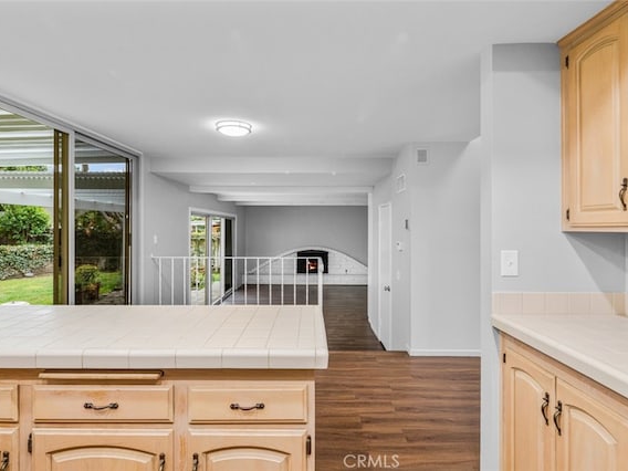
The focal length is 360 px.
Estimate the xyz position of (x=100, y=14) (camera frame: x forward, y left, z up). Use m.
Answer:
(1.67, 1.01, 1.04)

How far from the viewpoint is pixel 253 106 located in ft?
9.46

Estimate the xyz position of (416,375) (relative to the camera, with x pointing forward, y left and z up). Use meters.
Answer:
(3.41, -0.98, -1.34)

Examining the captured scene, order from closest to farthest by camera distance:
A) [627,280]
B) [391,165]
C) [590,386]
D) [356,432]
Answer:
1. [590,386]
2. [627,280]
3. [356,432]
4. [391,165]

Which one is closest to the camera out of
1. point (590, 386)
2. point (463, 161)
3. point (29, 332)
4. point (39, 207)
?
point (590, 386)

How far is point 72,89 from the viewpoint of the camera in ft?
8.32

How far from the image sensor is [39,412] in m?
1.33

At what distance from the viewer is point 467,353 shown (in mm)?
3954

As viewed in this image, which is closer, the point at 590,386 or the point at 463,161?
the point at 590,386

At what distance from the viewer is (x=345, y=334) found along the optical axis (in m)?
5.54

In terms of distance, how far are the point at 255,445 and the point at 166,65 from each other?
2.13 metres

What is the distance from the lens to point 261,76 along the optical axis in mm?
2325

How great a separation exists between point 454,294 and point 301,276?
699 centimetres

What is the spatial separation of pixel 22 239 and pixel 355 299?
678cm

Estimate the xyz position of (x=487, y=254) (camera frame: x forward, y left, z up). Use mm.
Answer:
(1953, -945, -106)

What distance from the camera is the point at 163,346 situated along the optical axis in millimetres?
1361

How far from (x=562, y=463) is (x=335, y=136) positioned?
10.3 feet

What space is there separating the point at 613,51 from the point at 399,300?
3207 millimetres

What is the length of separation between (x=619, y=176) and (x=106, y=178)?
14.6ft

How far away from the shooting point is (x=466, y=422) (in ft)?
8.47

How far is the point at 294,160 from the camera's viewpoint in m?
4.78

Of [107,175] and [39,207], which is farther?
[107,175]
